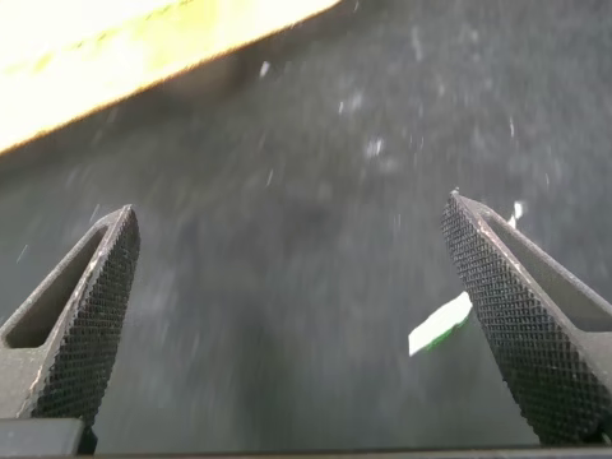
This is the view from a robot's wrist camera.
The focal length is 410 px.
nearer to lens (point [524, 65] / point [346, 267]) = point [346, 267]
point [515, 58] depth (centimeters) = 32.1
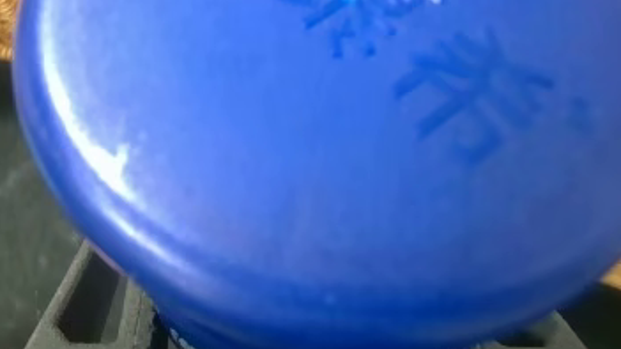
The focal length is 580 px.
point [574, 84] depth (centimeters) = 6.1
